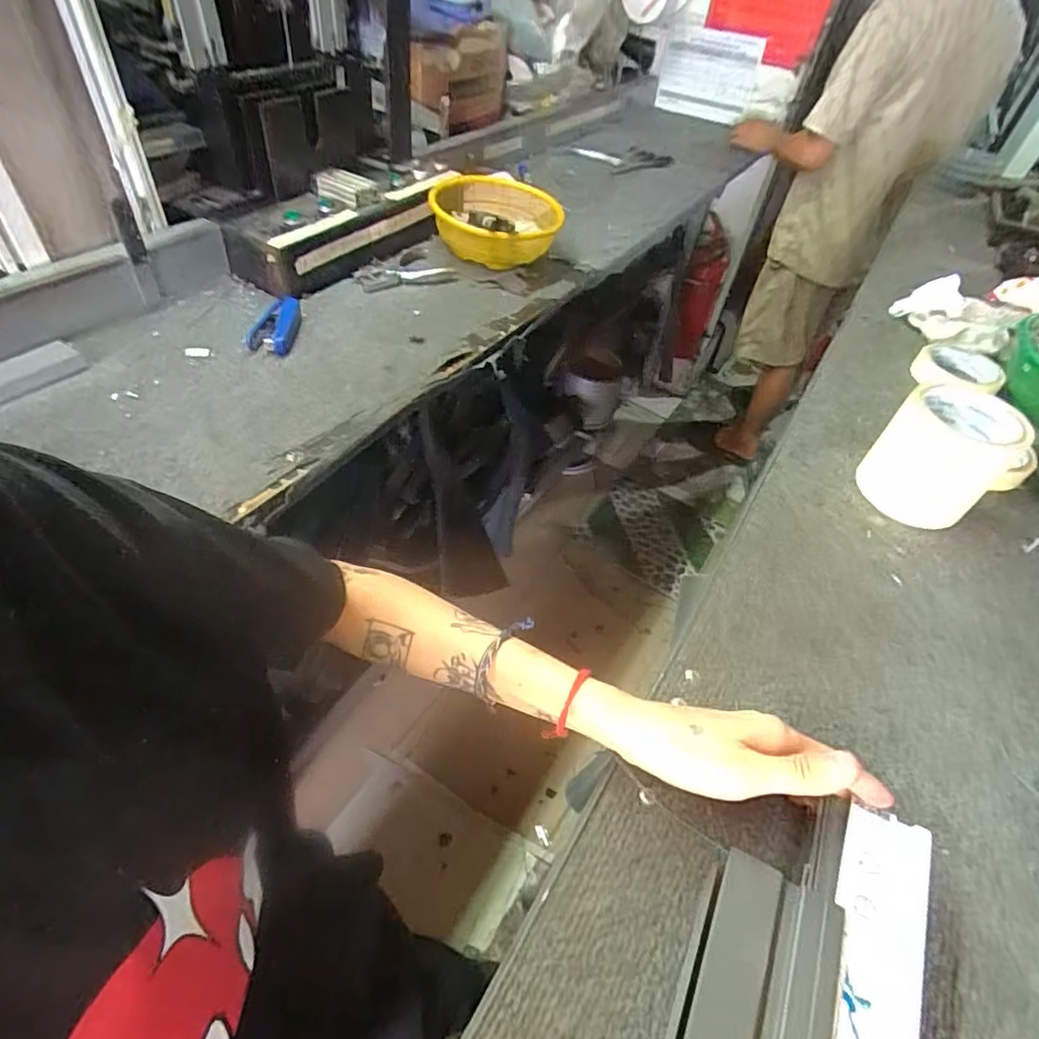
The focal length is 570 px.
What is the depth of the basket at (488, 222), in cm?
101.5
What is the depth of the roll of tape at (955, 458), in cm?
51.5
